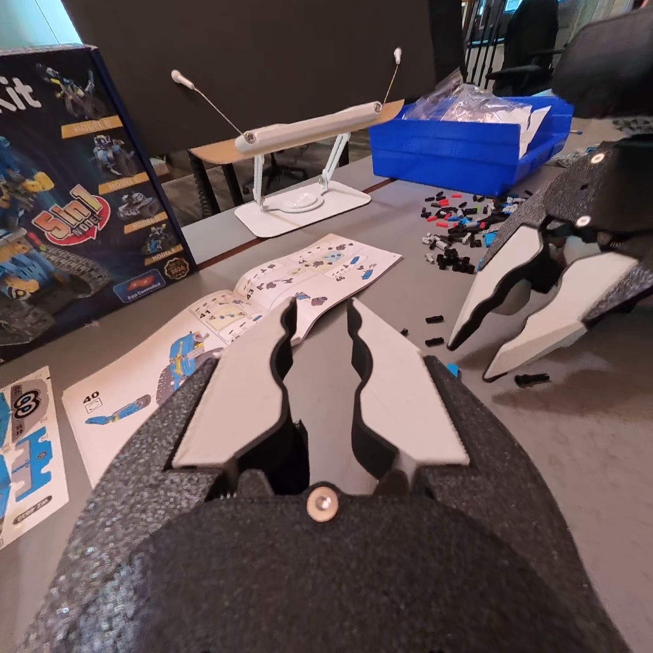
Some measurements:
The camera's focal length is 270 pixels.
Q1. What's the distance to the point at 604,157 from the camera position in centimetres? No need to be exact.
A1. I'd estimate 17 cm.

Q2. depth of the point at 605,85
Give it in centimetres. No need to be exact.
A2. About 11 cm from the camera.

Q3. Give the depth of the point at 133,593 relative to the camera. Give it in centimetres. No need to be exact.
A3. Approximately 4 cm.

